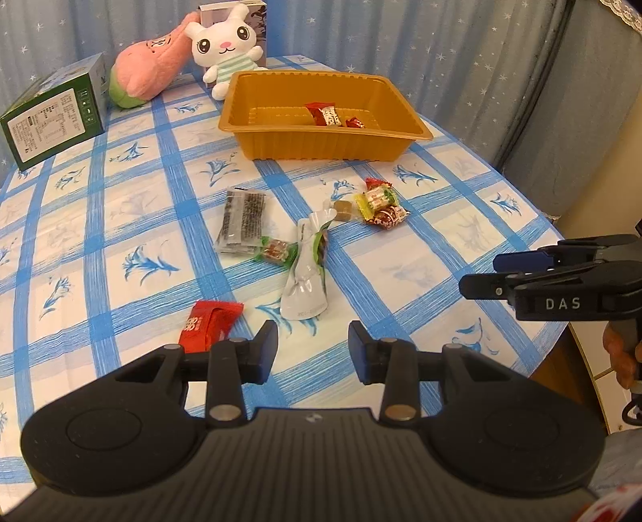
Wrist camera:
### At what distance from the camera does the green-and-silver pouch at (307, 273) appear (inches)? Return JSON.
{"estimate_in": 10}

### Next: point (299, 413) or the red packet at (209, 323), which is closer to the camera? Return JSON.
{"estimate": "point (299, 413)"}

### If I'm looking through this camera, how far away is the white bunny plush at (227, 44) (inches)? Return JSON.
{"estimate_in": 17}

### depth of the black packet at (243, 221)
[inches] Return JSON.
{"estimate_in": 11}

